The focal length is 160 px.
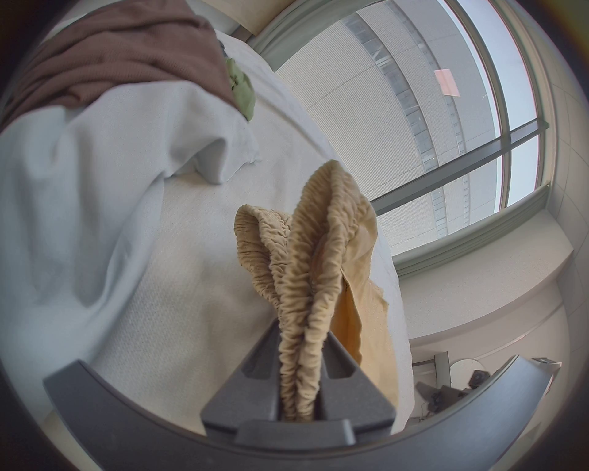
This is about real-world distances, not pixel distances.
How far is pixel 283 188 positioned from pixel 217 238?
0.134 meters

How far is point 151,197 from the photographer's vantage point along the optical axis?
0.070 m

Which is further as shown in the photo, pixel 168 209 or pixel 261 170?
pixel 261 170

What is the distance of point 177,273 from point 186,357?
0.052 meters

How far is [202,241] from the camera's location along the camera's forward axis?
10.7cm

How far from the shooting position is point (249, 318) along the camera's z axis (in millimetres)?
112

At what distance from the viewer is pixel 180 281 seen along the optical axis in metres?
0.085

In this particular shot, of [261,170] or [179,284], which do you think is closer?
[179,284]

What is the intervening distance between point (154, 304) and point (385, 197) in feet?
5.233

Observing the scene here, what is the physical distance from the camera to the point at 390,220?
1.484 meters

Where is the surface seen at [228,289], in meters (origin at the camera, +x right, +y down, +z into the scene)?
(-0.048, 0.040, 0.109)

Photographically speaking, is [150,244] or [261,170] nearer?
[150,244]

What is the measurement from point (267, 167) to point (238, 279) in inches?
6.36

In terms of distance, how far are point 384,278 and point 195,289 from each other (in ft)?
2.230

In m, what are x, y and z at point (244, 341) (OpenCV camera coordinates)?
(-0.036, 0.077, 0.100)

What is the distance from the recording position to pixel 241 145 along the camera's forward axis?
5.39 inches

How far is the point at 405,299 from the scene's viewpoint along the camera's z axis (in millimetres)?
1604

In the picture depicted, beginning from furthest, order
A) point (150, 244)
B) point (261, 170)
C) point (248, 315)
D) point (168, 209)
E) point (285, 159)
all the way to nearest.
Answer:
point (285, 159) → point (261, 170) → point (248, 315) → point (168, 209) → point (150, 244)

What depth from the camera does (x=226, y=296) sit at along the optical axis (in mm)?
106

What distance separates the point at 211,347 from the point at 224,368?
1.7cm

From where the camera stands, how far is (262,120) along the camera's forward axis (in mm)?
261

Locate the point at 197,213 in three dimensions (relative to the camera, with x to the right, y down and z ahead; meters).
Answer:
(-0.073, -0.017, 0.110)

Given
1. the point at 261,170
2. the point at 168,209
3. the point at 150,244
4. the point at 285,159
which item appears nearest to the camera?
the point at 150,244
